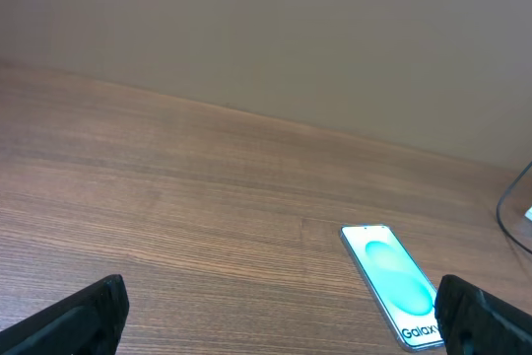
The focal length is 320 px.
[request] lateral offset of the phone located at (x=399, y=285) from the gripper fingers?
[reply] Right: 11 centimetres
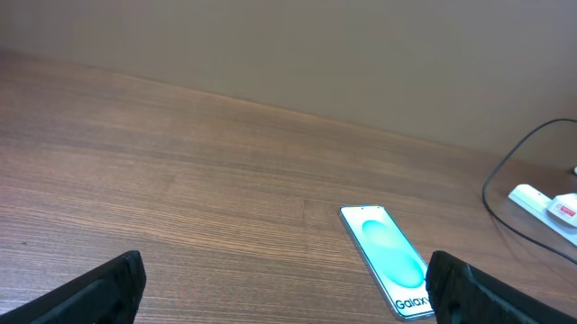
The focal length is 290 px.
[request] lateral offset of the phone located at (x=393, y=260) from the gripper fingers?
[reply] Right: 11 centimetres
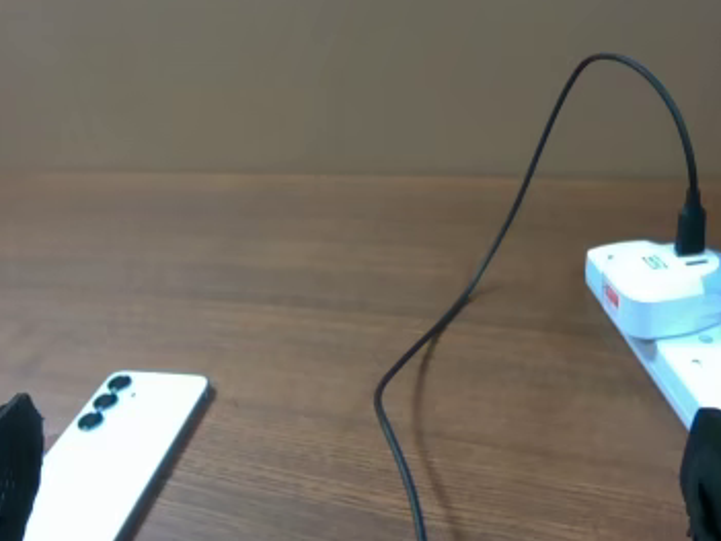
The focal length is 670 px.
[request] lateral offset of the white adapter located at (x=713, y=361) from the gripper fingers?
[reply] Right: 17 centimetres
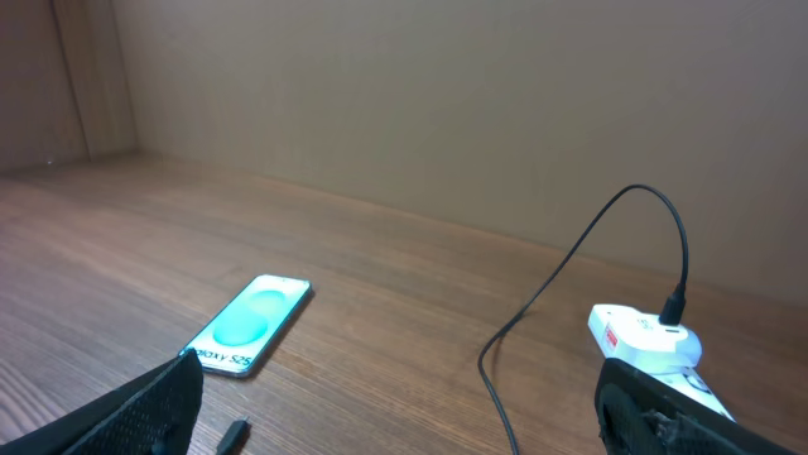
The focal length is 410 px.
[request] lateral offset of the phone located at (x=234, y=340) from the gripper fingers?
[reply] Left: 15 centimetres
